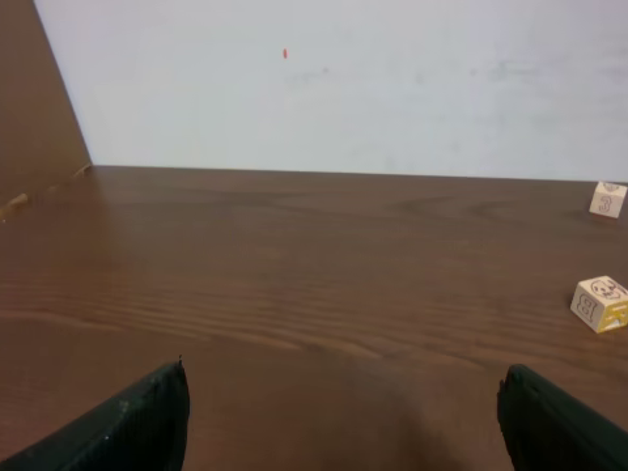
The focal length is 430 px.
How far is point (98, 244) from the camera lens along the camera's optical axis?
1.644 ft

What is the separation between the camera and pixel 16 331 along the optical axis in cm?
37.9

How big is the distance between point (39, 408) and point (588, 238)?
0.505 m

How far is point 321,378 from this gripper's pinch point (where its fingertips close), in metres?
0.220

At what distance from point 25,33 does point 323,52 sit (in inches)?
15.87

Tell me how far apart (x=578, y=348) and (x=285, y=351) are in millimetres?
222

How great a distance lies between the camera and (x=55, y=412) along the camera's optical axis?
0.301 metres

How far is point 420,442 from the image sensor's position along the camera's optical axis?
25.4 cm

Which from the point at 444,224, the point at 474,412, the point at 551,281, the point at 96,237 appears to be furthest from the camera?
the point at 96,237

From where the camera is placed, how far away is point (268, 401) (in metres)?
0.292

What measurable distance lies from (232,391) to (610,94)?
1.739 feet

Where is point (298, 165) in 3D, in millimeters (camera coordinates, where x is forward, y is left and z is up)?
(634, 21, 104)

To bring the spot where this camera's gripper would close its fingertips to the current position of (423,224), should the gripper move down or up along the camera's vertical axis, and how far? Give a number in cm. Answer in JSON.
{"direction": "up", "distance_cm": 4.7}

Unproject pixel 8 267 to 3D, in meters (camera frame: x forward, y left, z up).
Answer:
(0.472, 0.324, -0.034)

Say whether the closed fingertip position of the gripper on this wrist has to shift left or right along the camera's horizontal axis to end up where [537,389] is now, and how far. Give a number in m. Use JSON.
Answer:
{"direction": "right", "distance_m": 0.036}

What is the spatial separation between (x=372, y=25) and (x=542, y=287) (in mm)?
362

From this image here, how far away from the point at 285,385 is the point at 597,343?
0.772 feet

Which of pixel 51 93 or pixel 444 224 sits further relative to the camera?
pixel 51 93

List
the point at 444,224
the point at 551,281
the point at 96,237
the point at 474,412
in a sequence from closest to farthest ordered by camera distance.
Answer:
the point at 474,412, the point at 551,281, the point at 444,224, the point at 96,237

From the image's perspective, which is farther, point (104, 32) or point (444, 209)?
point (104, 32)

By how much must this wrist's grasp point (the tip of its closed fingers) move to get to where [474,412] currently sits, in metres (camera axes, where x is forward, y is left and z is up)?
(0.173, -0.098, -0.081)

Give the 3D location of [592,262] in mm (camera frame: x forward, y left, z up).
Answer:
(389, -268, -26)

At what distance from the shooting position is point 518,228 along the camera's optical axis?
1.488 feet

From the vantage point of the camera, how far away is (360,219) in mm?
500

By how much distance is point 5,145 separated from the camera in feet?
1.889

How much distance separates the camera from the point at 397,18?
19.74 inches

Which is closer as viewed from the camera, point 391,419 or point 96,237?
point 391,419
